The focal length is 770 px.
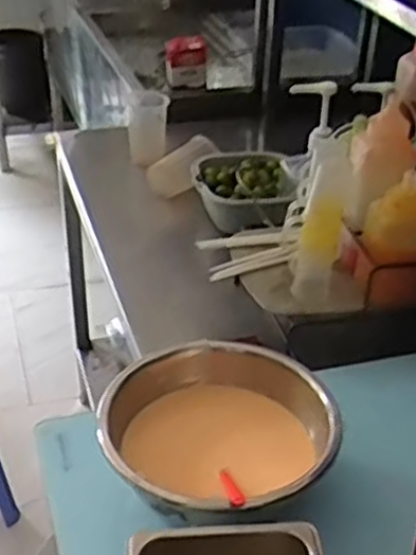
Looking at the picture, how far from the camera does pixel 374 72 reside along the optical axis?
6.078ft

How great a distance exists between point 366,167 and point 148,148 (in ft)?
2.187

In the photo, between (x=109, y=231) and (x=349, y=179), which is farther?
(x=109, y=231)

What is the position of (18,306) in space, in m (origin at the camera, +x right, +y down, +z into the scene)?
(-0.582, 0.092, 2.379)

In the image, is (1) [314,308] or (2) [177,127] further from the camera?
(2) [177,127]

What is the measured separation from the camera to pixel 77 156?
5.652 feet

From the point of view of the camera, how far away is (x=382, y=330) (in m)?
1.068

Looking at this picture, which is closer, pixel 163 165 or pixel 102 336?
pixel 163 165

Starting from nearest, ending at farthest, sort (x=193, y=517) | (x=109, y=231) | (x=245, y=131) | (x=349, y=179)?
1. (x=193, y=517)
2. (x=349, y=179)
3. (x=109, y=231)
4. (x=245, y=131)

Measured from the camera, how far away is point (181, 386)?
86.4 cm

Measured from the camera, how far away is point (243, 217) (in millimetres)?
1300

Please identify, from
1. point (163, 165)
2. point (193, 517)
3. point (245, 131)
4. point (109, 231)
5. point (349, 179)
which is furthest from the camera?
point (245, 131)

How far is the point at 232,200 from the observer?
1.310 m

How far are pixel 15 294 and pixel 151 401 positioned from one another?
157.6 centimetres

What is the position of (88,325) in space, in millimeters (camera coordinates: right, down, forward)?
(-300, 122, 1930)

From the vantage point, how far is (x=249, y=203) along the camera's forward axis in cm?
128.1

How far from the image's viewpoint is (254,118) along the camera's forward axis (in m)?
1.919

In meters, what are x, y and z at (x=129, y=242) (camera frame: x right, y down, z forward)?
(-0.176, -0.078, 1.749)

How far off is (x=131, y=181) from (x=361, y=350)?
2.549 ft

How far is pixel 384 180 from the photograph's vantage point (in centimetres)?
105.2

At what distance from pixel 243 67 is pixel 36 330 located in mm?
1013

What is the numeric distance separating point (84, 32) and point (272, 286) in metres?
1.532

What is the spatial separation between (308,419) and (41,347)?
1.688 meters
